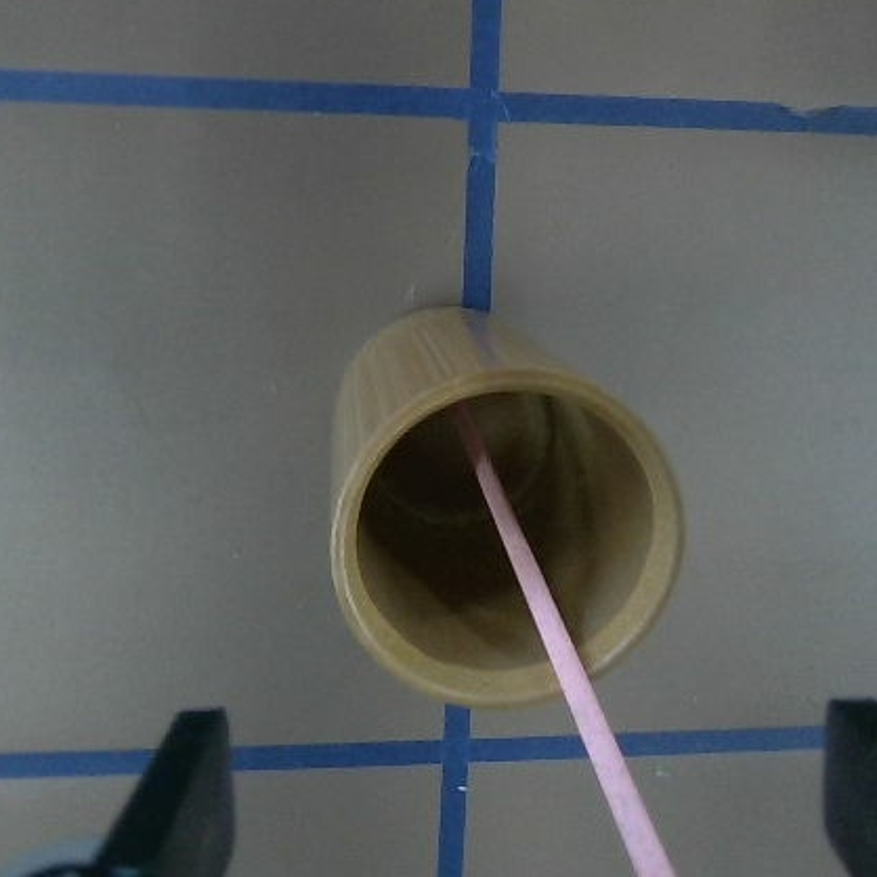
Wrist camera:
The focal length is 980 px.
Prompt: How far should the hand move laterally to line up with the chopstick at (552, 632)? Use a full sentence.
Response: I need to move sideways to line up with the chopstick at (552, 632), and the move is 1.3 cm to the right.

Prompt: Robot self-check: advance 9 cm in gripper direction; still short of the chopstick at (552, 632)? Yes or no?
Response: No.

